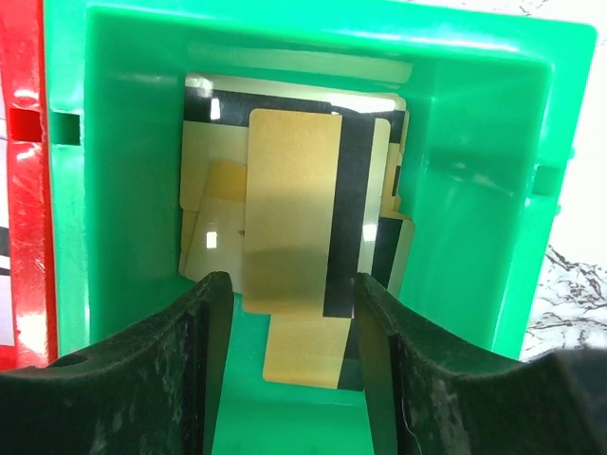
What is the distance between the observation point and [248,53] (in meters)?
0.113

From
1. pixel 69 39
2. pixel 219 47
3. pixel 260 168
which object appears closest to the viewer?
pixel 69 39

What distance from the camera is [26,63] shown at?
0.088 metres

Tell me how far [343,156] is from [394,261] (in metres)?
0.050

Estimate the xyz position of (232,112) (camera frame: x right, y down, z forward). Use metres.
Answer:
(-0.027, -0.044, 0.157)

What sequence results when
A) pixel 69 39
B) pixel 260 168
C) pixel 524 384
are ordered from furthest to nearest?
pixel 260 168 > pixel 69 39 > pixel 524 384

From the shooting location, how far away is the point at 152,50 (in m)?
0.114

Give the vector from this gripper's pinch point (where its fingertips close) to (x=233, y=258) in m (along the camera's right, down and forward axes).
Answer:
(-0.024, -0.007, 0.020)

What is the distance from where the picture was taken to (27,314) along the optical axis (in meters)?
0.106

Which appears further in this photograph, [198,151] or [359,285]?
[198,151]

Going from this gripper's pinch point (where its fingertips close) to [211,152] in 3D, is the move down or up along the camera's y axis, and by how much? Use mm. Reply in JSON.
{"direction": "up", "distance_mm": 49}

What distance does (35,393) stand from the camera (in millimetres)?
45

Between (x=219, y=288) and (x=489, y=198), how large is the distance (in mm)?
85

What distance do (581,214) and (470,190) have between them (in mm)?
85

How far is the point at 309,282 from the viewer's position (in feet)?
0.564

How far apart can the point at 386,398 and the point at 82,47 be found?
0.096 meters

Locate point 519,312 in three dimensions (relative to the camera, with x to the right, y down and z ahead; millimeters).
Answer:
(60, 24, 114)

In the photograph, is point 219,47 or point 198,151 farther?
point 198,151

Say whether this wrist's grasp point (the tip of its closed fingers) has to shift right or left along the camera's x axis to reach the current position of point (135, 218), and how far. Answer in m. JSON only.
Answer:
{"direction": "left", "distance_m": 0.045}

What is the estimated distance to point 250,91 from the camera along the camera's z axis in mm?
155

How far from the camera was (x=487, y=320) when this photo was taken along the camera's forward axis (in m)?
0.119

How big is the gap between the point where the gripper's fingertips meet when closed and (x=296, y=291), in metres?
0.025

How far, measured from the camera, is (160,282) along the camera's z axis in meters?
0.150

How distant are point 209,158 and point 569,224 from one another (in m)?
0.158

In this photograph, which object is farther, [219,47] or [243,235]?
[243,235]

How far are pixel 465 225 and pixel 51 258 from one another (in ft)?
0.393

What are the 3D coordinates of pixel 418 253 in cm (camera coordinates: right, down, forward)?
(4.7, 1.1, 16.9)
